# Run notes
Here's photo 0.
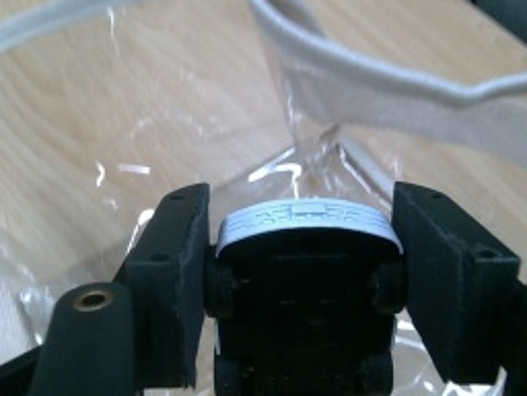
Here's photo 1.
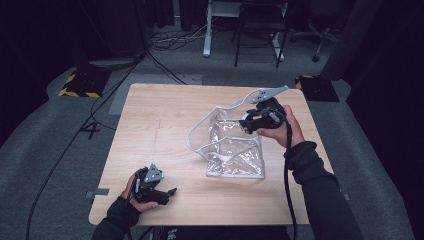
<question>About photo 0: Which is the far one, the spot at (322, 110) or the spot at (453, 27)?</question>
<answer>the spot at (453, 27)</answer>
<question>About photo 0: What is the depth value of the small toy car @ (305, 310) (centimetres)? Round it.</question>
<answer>about 9 cm</answer>
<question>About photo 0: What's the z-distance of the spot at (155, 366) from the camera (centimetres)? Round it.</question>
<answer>about 7 cm</answer>
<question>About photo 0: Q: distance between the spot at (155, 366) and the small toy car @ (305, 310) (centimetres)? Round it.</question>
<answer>about 3 cm</answer>
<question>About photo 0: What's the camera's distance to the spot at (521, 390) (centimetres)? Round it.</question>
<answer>about 7 cm</answer>
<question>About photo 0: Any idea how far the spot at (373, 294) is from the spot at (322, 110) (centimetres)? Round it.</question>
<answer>about 10 cm</answer>
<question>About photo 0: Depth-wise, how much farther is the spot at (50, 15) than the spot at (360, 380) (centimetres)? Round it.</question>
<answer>about 8 cm</answer>
